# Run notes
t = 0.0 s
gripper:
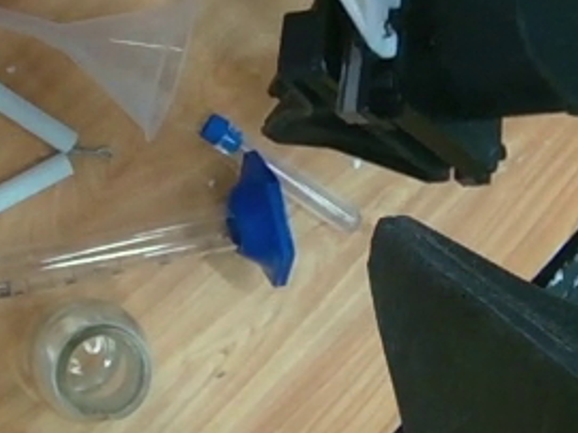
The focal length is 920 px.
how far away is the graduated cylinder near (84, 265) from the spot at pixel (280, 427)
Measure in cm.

About 11.3 cm

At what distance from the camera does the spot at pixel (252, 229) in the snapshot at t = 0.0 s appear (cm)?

About 38.4 cm

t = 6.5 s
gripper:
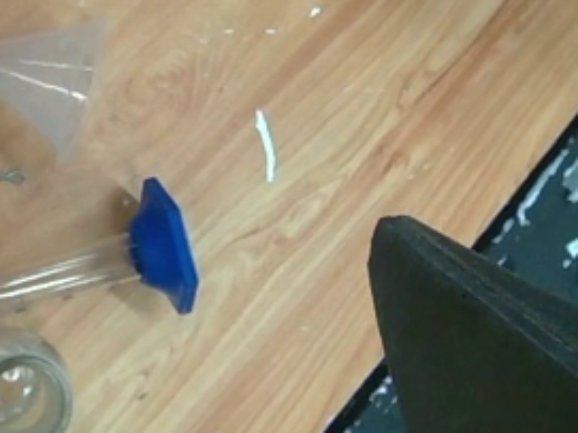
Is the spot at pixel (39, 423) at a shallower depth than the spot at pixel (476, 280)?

No

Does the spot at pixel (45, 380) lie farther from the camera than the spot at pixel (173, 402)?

No

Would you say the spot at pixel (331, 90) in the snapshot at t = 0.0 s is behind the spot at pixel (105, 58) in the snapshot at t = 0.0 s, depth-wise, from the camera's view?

No

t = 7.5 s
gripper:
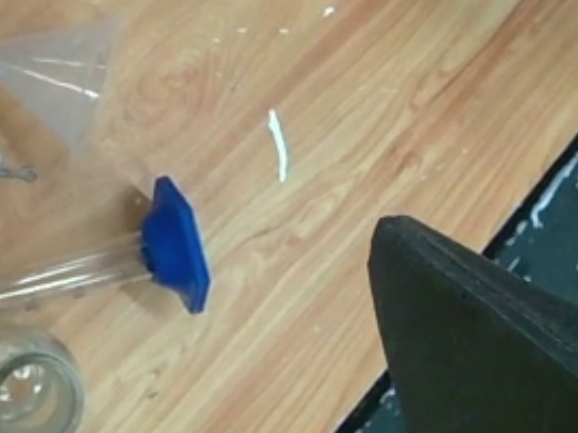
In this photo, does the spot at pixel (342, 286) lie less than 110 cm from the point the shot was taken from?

Yes

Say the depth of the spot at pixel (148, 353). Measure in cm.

About 40.9 cm

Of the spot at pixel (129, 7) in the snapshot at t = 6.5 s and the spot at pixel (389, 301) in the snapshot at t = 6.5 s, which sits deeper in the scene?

The spot at pixel (129, 7) in the snapshot at t = 6.5 s

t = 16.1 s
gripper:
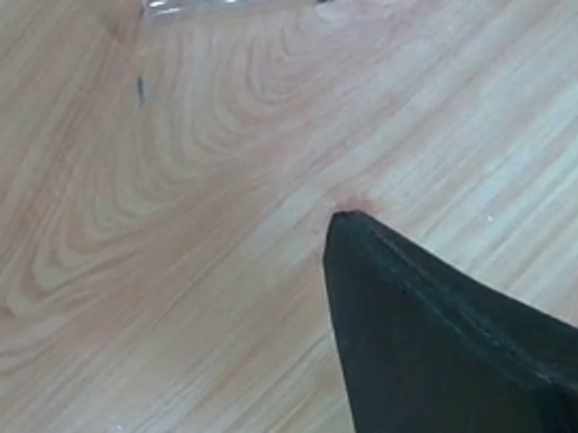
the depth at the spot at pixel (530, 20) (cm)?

About 29.6 cm

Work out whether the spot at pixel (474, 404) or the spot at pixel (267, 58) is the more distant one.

The spot at pixel (267, 58)

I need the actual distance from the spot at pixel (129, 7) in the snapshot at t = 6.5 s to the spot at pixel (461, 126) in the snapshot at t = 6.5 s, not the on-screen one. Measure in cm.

About 18.1 cm

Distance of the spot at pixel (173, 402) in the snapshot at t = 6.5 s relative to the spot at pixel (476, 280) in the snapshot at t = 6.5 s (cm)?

About 31.5 cm

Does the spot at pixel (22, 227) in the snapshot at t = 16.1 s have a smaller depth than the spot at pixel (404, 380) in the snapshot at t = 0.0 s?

No

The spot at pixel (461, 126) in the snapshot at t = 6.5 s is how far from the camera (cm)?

About 48.6 cm

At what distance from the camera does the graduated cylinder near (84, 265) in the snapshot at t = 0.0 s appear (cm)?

About 39.8 cm

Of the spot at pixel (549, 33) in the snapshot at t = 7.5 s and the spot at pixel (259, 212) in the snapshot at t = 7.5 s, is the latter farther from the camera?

No

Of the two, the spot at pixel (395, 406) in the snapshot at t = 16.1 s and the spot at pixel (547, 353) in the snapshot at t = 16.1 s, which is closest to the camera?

The spot at pixel (547, 353) in the snapshot at t = 16.1 s

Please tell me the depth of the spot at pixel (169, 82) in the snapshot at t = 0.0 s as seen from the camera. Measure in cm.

About 41.2 cm

